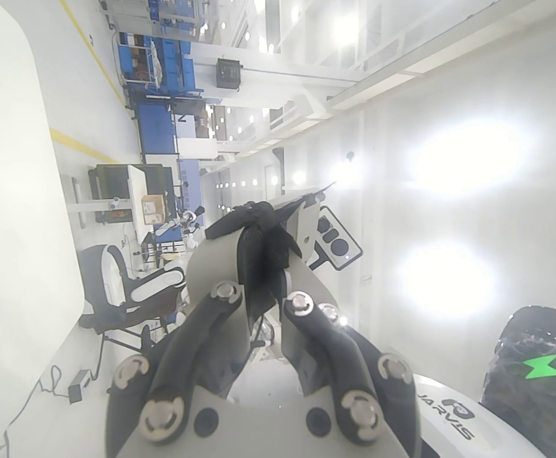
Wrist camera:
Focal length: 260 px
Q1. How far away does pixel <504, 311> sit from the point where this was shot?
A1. 441.4cm

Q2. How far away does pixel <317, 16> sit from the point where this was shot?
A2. 707.5cm

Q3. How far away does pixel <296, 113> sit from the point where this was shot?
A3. 818.6cm

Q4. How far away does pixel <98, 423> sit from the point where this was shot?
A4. 232.3cm

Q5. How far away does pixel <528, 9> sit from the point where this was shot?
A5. 372.3cm

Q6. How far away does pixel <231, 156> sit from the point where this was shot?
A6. 808.3cm

